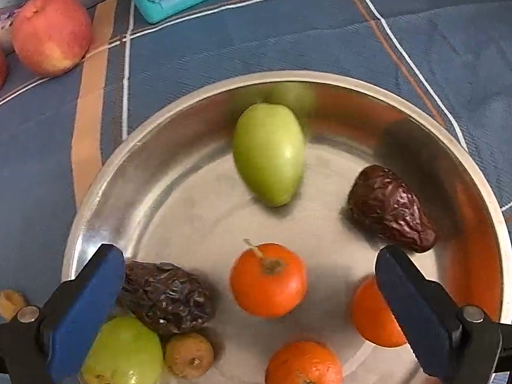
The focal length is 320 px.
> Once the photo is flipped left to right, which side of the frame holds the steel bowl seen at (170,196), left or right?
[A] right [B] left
A
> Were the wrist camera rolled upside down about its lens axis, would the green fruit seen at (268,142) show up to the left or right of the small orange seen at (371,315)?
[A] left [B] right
B
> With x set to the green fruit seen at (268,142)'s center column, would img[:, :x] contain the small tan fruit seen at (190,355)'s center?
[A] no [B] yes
B
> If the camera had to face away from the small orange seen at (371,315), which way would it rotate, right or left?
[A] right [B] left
B
